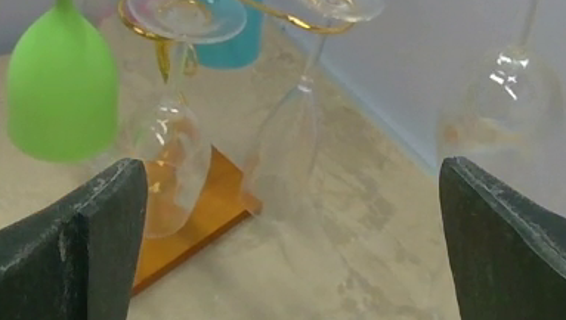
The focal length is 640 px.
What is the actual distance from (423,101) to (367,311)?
291 mm

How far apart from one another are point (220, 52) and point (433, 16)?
298mm

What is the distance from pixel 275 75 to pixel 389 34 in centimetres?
16.9

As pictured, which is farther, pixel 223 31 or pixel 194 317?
pixel 194 317

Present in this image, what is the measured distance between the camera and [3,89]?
771mm

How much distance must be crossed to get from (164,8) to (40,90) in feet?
0.462

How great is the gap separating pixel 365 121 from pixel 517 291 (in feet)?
2.546

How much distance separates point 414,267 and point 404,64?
0.265 m

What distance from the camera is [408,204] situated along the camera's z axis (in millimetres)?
781

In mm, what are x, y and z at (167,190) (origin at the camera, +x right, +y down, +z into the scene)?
(-87, 22, 494)

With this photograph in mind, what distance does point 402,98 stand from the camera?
84.6 centimetres

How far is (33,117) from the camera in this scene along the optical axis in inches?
18.26

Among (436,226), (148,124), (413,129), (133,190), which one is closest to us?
(133,190)

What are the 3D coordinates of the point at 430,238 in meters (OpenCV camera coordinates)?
(0.172, 0.089, 0.752)

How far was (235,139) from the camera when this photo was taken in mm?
795

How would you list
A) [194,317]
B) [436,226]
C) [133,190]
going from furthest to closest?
[436,226] → [194,317] → [133,190]

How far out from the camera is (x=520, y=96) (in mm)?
334

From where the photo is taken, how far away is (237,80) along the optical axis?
87.1 centimetres

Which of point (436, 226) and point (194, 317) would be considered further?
point (436, 226)

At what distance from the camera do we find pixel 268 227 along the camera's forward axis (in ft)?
2.348

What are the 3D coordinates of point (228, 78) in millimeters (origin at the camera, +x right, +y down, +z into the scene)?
(-73, -111, 867)

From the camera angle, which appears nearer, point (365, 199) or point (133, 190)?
point (133, 190)

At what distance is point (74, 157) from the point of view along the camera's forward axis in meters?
0.489
